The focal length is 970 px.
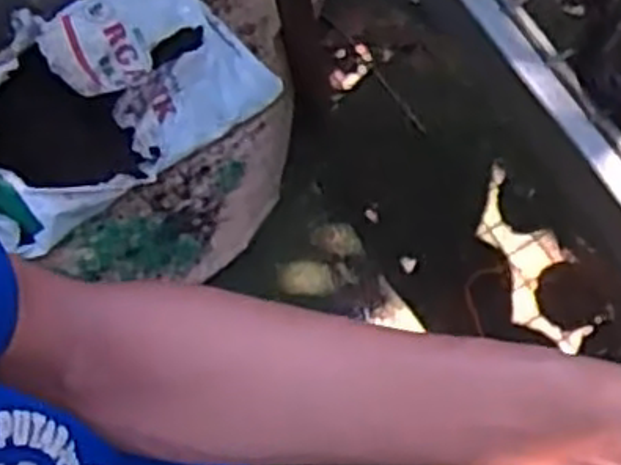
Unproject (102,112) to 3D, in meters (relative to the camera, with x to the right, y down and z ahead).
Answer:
(-0.301, -0.175, 1.467)

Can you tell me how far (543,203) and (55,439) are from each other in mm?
1124

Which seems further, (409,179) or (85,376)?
(409,179)

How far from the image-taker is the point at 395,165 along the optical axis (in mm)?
1464

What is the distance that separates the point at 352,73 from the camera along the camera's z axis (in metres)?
1.499

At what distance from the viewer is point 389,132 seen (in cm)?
147.1

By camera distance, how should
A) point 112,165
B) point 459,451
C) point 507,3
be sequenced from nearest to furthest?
point 459,451
point 507,3
point 112,165

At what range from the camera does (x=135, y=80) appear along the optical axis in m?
1.466

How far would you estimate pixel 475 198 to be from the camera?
143.1 cm

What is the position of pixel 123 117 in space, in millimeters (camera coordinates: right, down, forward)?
(-271, -168, 1461)

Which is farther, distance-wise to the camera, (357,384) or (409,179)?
(409,179)

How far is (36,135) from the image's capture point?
1.464 m

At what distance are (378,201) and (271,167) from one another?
0.562ft

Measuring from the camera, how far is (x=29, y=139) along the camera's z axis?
146.5 cm

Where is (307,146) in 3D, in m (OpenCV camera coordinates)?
(-0.004, -0.129, 1.483)

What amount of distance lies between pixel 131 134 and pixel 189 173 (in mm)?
101

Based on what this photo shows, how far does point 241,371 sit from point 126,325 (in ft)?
0.163

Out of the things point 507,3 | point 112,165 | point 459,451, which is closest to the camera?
point 459,451

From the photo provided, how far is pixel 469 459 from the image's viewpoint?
1.208 ft

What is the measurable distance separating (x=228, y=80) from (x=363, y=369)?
3.769 feet

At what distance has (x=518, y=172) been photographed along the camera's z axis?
1.411m

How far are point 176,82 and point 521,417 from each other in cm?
116.0

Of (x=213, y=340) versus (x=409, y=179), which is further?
(x=409, y=179)
